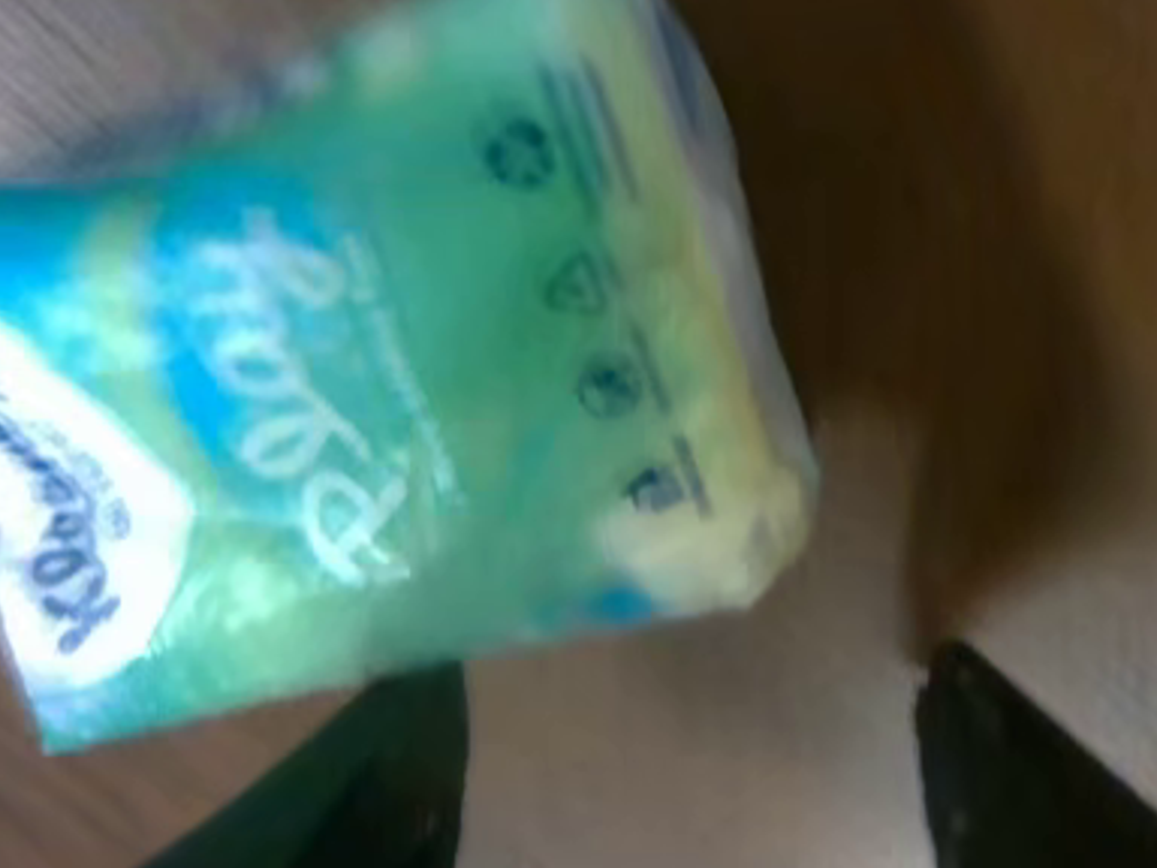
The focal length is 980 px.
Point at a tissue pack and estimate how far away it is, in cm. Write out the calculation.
Position in the image: (338, 366)
Edge pixels: (228, 111), (474, 651)
Size in the image = √((474 − 228)² + (651 − 111)²) = 593 px
Physical size ≈ 4.6 cm
Depth = focal length × physical size ÷ size in the image = 980 × 4.6 ÷ 593 = 7.6 cm
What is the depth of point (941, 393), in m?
0.096
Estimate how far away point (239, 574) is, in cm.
7.9
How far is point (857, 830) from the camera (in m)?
0.109
